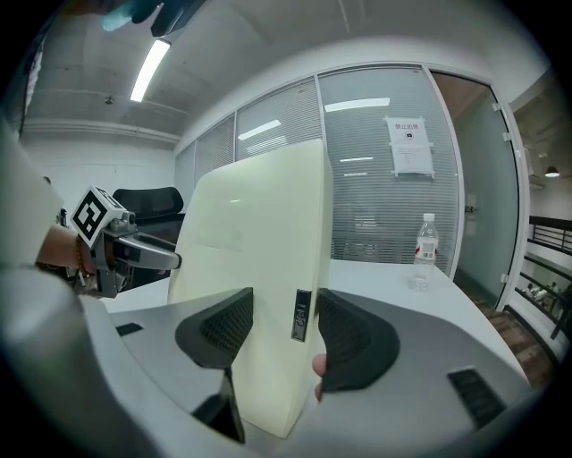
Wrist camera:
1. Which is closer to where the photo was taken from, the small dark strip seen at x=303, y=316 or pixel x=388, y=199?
The small dark strip seen at x=303, y=316
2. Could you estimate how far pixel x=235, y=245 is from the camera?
Around 0.110 m
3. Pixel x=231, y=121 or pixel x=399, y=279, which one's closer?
Pixel x=399, y=279
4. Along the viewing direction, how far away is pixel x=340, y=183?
Around 0.999 m
